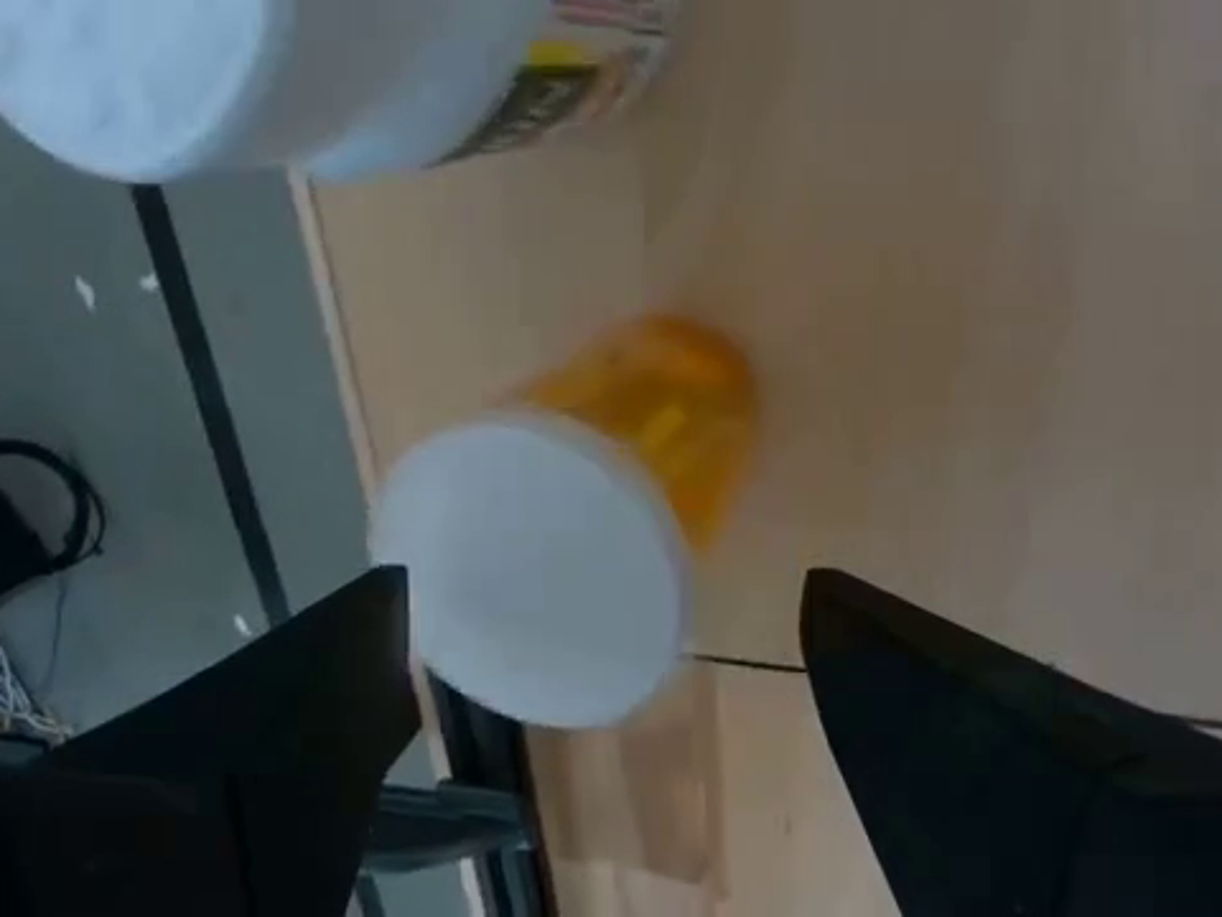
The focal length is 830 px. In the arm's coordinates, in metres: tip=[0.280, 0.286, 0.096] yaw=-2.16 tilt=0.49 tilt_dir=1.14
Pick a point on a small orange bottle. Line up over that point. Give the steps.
Small orange bottle: pixel (581, 520)
Where the gripper would land: (624, 610)
Gap right in the image ≈ -0.003 m
Gap up in the image ≈ 0.016 m
Image right, in the arm's axes = (cos(yaw), sin(yaw)) = (cos(-2.16), sin(-2.16)) = (-0.556, -0.831)
Image up, in the arm's axes = (-sin(yaw), cos(yaw)) = (0.831, -0.556)
Move = gap right · image right + gap up · image up = -0.003 · (-0.556, -0.831) + 0.016 · (0.831, -0.556) = (0.015, -0.006) m
New position = tip + move = (0.280, 0.286) + (0.015, -0.006) = (0.295, 0.280) m
Distance to move = √(0.015² + (-0.006)²) = 0.016 m
Lined up already (within 0.02 m)? 0.016 < 0.02, so yes
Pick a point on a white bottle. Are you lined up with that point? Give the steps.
White bottle: pixel (276, 64)
Where the gripper would land: (624, 610)
Gap right in the image ≈ -0.019 m
Gap up in the image ≈ 0.064 m
Image right, in the arm's axes = (cos(yaw), sin(yaw)) = (cos(-2.16), sin(-2.16)) = (-0.556, -0.831)
Image up, in the arm's axes = (-sin(yaw), cos(yaw)) = (0.831, -0.556)
Move = gap right · image right + gap up · image up = -0.019 · (-0.556, -0.831) + 0.064 · (0.831, -0.556) = (0.064, -0.020) m
New position = tip + move = (0.280, 0.286) + (0.064, -0.020) = (0.344, 0.266) m
Distance to move = √(0.064² + (-0.020)²) = 0.067 m
Lined up (within 0.02 m)? 0.067 ≥ 0.02, so no
